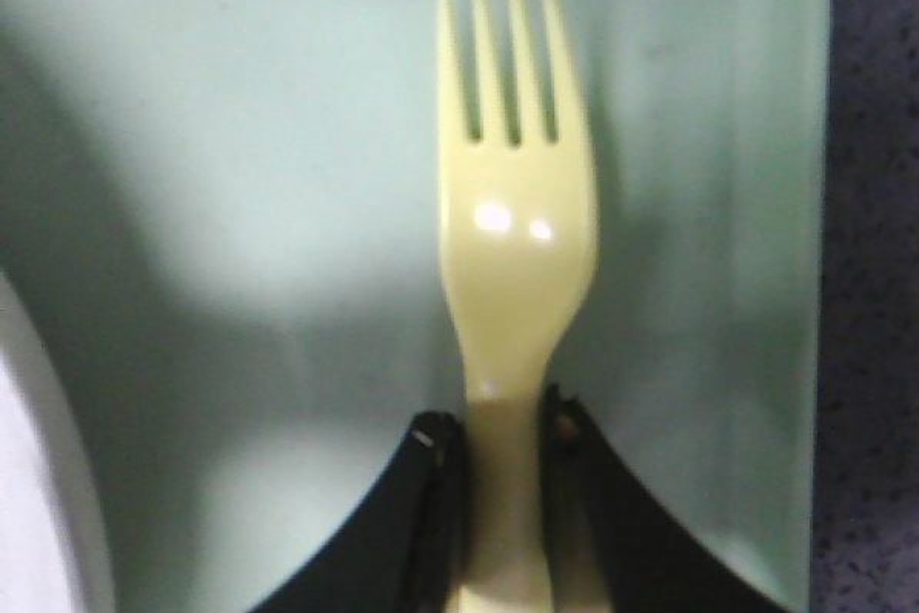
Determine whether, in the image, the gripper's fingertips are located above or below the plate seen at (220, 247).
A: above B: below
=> B
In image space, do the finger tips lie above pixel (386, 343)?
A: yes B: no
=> B
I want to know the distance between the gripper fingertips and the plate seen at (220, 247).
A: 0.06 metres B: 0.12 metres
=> A
